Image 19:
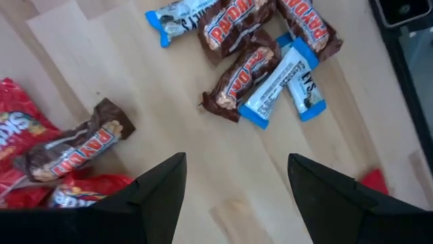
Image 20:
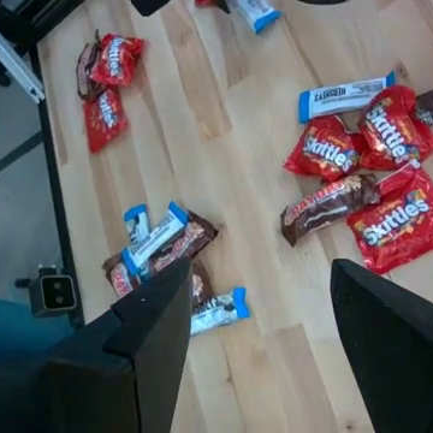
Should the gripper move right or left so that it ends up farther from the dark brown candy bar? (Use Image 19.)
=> right
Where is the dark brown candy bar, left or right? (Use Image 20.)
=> right
